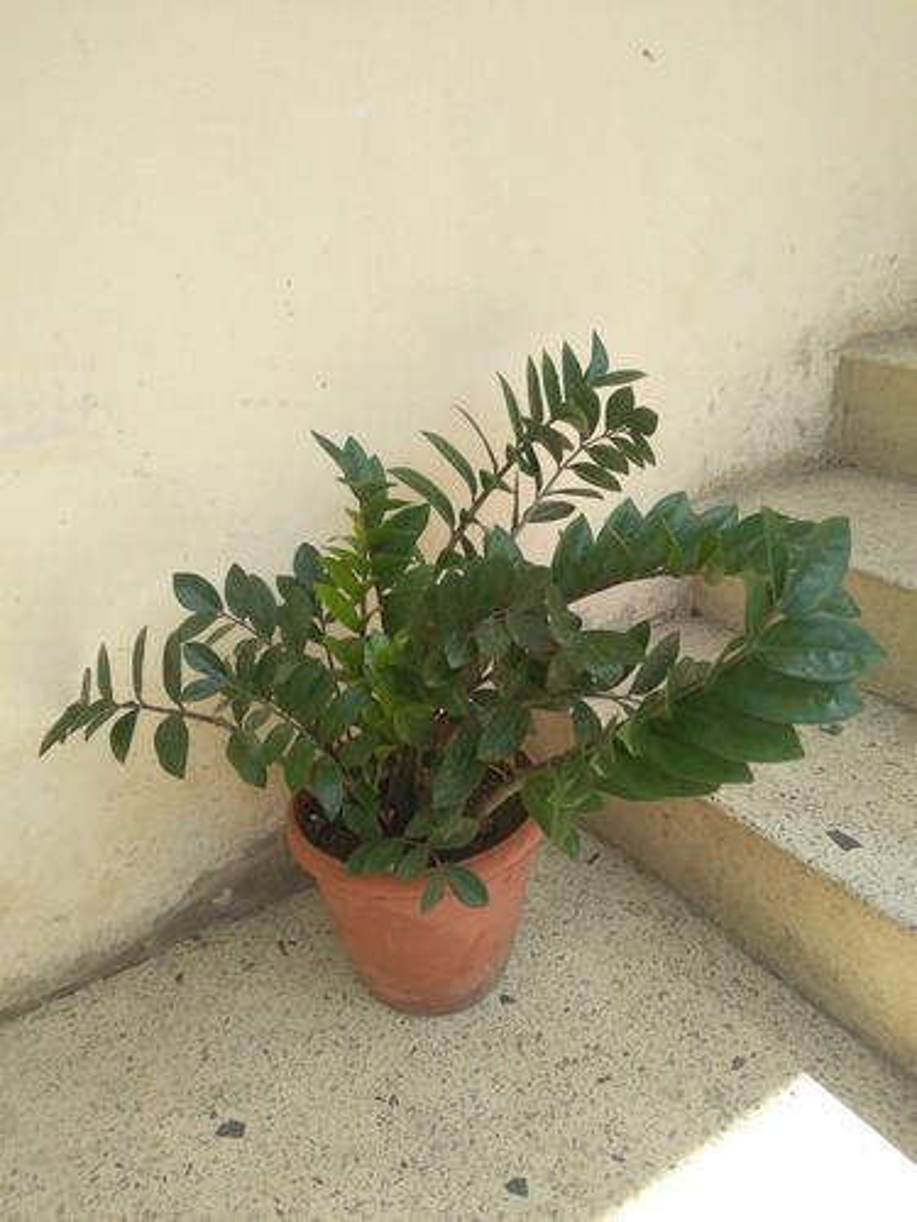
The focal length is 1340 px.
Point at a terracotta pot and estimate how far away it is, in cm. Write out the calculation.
Position in the image: (416, 937)
Edges: (294, 856), (512, 942)
Span in the image = √((512 - 294)² + (942 - 856)²) = 234 px
Real span ≈ 26.5 cm
Distance from the camera = focal length · real span / span in the image = 1340 · 26.5 / 234 = 151.8 cm
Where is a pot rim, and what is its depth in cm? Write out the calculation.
Position in the image: (387, 878)
Edges: (292, 851), (531, 851)
Span in the image = 531 - 292 = 239 px
Real span ≈ 26.3 cm
Distance from the camera = focal length · real span / span in the image = 1340 · 26.3 / 239 = 147.5 cm
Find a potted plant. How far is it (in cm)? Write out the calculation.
Position in the image: (482, 661)
Edges: (42, 749), (849, 543)
Span in the image = √((849 - 42)² + (749 - 543)²) = 833 px
Real span ≈ 84.7 cm
Distance from the camera = focal length · real span / span in the image = 1340 · 84.7 / 833 = 136.3 cm
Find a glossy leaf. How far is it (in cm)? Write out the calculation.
Position in the image: (817, 648)
Edges: (756, 646), (883, 653)
Span in the image = √((883 - 756)² + (653 - 646)²) = 127 px
Real span ≈ 10.1 cm
Distance from the camera = focal length · real span / span in the image = 1340 · 10.1 / 127 = 106.6 cm
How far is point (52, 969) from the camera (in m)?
1.634
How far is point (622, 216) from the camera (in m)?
1.736
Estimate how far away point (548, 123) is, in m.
1.612
